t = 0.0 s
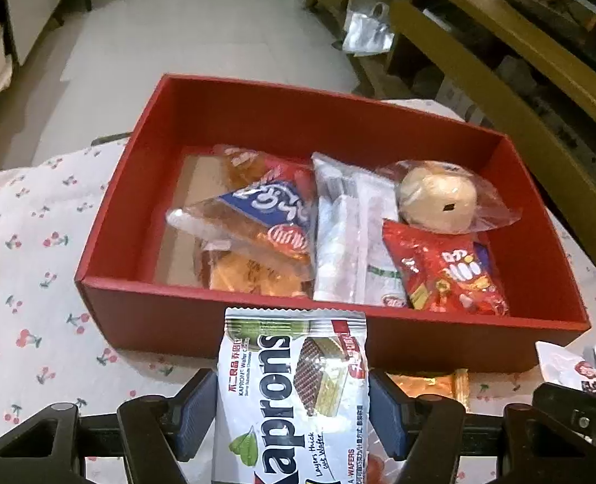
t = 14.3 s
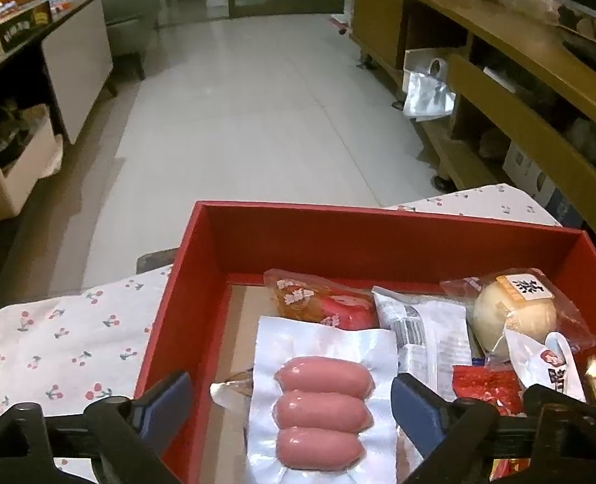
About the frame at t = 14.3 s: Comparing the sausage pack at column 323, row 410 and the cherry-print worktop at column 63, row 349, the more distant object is the cherry-print worktop.
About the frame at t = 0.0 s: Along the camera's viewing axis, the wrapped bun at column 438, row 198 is 27.1 cm out.
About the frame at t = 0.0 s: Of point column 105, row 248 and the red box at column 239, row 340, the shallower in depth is the red box at column 239, row 340.
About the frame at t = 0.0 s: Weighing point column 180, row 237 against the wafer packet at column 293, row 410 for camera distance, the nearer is the wafer packet at column 293, row 410.
